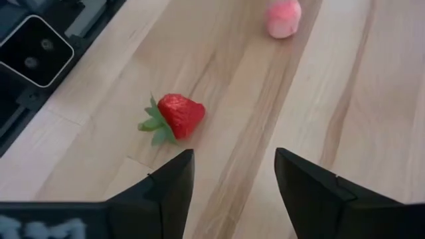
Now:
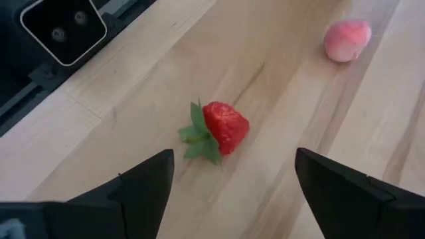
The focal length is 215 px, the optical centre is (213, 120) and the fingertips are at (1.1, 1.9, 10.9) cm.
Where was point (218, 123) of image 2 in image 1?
[170, 111]
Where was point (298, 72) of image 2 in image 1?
[246, 53]
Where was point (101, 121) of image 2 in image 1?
[82, 128]
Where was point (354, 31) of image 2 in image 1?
[284, 10]
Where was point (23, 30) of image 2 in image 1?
[0, 65]
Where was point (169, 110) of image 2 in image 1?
[136, 108]
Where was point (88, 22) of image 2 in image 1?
[55, 47]
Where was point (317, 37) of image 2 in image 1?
[260, 20]
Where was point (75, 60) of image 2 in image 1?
[51, 81]
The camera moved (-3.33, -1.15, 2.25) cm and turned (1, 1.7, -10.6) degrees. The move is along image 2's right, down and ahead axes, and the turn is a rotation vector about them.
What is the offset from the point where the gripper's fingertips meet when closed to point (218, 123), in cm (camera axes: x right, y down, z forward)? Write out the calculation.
Same point in image 1: (170, 111)
Lens distortion: small
With the camera's turn undone = (170, 111) rotated by (-1, -1.7, 10.6) degrees = (165, 106)
Shift in x = 165 − 218 = -53 px
Pixels from centre = 165 − 213 = -48 px
Depth = (focal length × move right − pixels from centre × move ahead) ÷ shift = (215 × (-3.33) − (-48) × 2.25) ÷ (-53) = (-715.95 − (-108)) ÷ (-53) = -607.95 ÷ (-53) = 11.5 cm
Right of the camera = (x − centre x) × depth ÷ focal length = (218 − 213) × 11.5 ÷ 215 = 0.3 cm
Down from the camera = (y − centre y) × depth ÷ focal length = (123 − 120) × 11.5 ÷ 215 = 0.2 cm
Offset = (right, down, depth) − fingertips = (0.3, 0.2, 11.5) − (1.1, 1.9, 10.9) = (-0.8, -1.7, 0.6) cm
Between the fingers? maybe
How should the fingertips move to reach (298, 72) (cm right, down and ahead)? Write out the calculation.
Same point in image 1: (246, 53)
Lens distortion: small
With the camera's turn undone = (246, 53) rotated by (-1, -1.7, 10.6) degrees = (251, 64)
Shift in x = 251 − 298 = -47 px
Pixels from centre = 251 − 213 = 38 px
Depth = (focal length × move right − pixels from centre × move ahead) ÷ shift = (215 × (-3.33) − 38 × 2.25) ÷ (-47) = (-715.95 − 85.5) ÷ (-47) = -801.45 ÷ (-47) = 17.1 cm
Right of the camera = (x − centre x) × depth ÷ focal length = (298 − 213) × 17.1 ÷ 215 = 6.8 cm
Down from the camera = (y − centre y) × depth ÷ focal length = (72 − 120) × 17.1 ÷ 215 = -3.8 cm
Offset = (right, down, depth) − fingertips = (6.8, -3.8, 17.1) − (1.1, 1.9, 10.9) = (5.7, -5.7, 6.2) cm
Between the fingers? no
